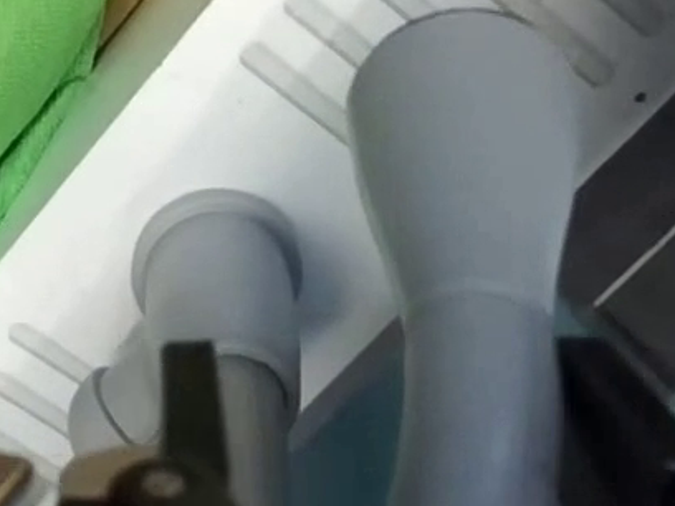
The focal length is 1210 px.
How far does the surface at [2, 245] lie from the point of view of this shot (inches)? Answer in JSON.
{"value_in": 14.2}
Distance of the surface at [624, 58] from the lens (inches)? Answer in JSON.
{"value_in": 13.7}
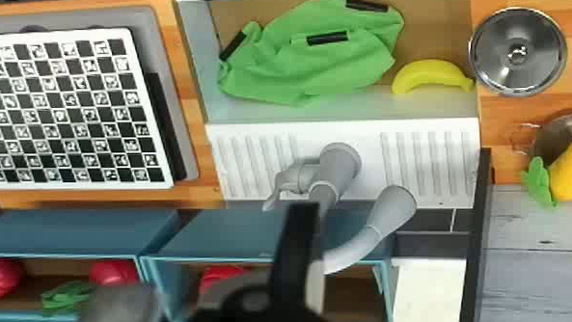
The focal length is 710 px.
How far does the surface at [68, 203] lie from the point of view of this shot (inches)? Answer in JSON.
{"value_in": 40.2}
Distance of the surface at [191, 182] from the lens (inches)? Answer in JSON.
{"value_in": 36.7}
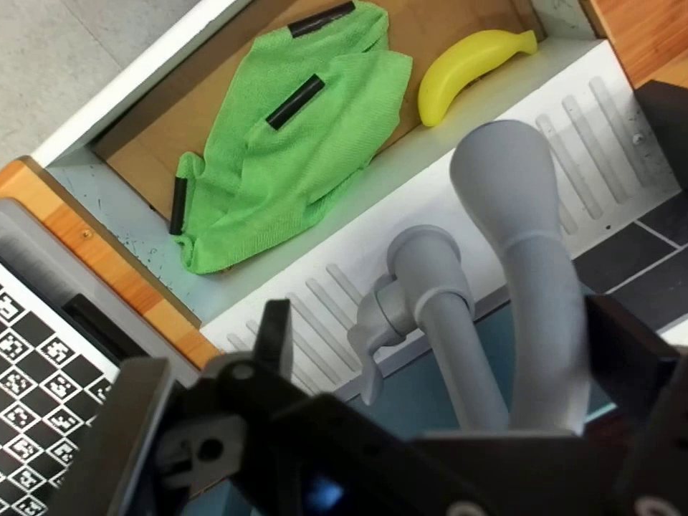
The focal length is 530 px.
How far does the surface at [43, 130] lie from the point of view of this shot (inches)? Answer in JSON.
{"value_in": 34.8}
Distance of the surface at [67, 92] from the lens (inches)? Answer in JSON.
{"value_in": 33.9}
